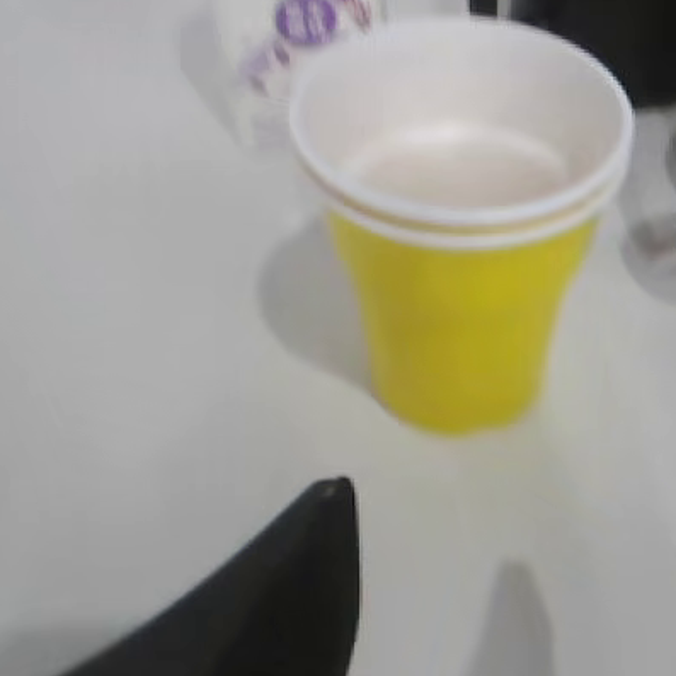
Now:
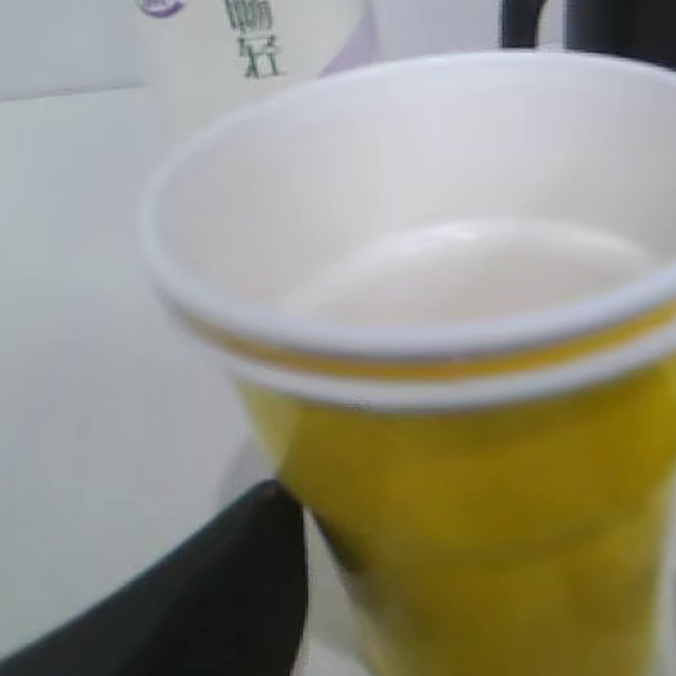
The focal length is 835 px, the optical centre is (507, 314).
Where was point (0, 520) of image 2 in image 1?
[118, 285]
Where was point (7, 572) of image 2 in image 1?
[135, 318]
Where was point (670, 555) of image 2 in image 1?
[560, 333]
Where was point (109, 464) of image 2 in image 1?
[187, 253]
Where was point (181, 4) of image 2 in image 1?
out of view
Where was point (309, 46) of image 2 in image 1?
out of view
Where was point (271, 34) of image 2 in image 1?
out of view
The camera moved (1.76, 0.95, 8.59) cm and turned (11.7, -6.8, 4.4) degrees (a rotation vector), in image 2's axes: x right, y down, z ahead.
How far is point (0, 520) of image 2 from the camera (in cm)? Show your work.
Same point in image 1: (118, 285)
Lens distortion: small
With the camera's turn undone = (118, 285) rotated by (-11.7, 6.8, -4.4) degrees = (233, 480)
Parallax in x = 233 - 0 = 233 px
Pixels from centre = 233 - 507 = -274 px
Depth = (focal length * move right - pixels from centre * move ahead) / parallax = (835 * 1.76 - (-274) * 8.59) / 233 = (1469.6 - (-2353.66)) / 233 = 3823.26 / 233 = 16.4 cm
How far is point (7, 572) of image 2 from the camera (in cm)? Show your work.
Same point in image 1: (135, 318)
Lens distortion: small
With the camera's turn undone = (135, 318) rotated by (-11.7, 6.8, -4.4) degrees = (249, 512)
Parallax in x = 249 - 7 = 242 px
Pixels from centre = 249 - 507 = -258 px
Depth = (focal length * move right - pixels from centre * move ahead) / parallax = (835 * 1.76 - (-258) * 8.59) / 242 = (1469.6 - (-2216.22)) / 242 = 3685.82 / 242 = 15.2 cm
